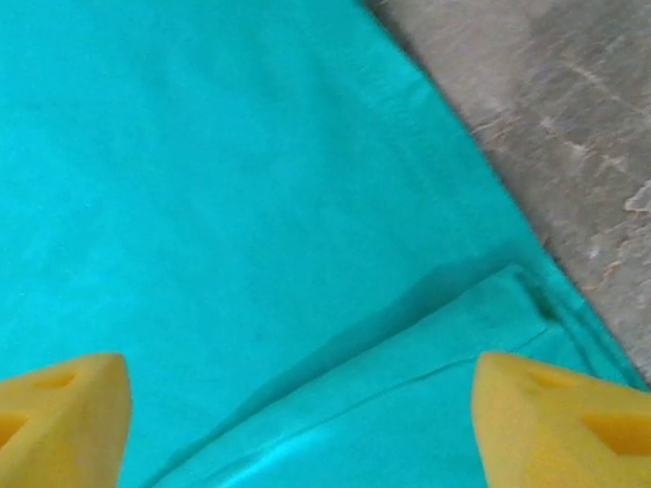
- lateral correction for the teal t-shirt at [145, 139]: left 5.7 centimetres
- the teal t-shirt axial distance ahead of gripper: 11.9 centimetres
